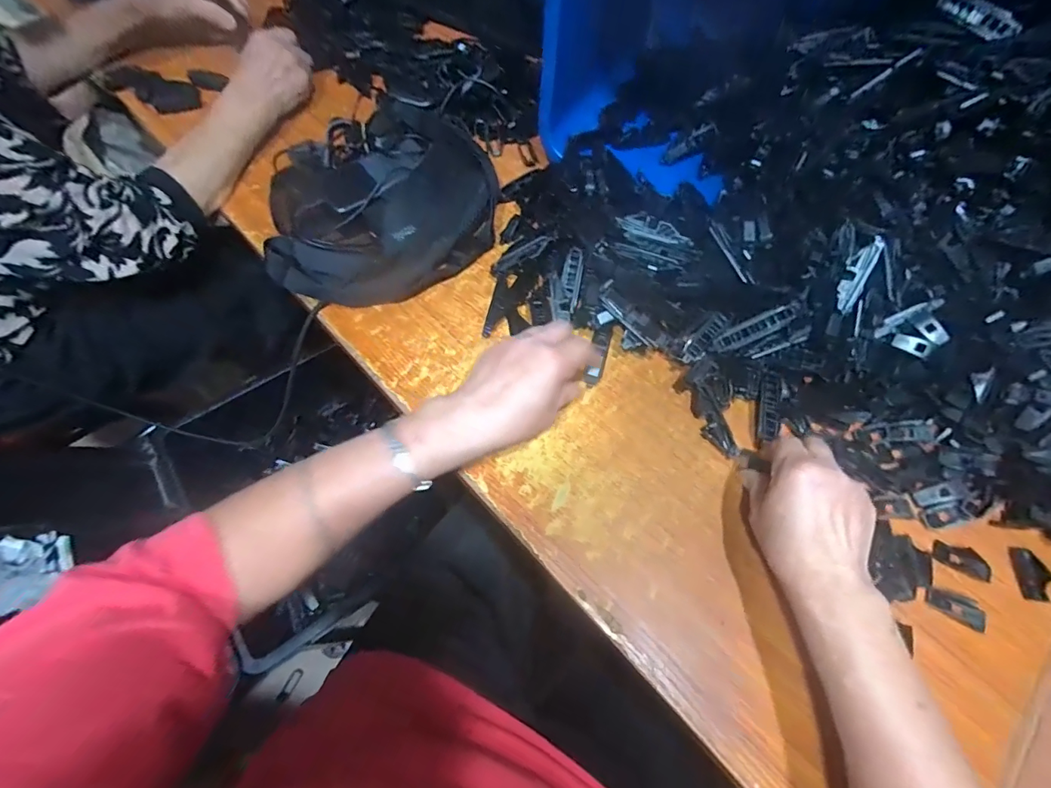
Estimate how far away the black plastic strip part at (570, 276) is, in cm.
47.7
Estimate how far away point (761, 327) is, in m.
0.414
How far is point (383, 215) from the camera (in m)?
0.469
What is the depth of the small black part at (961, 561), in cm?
37.6
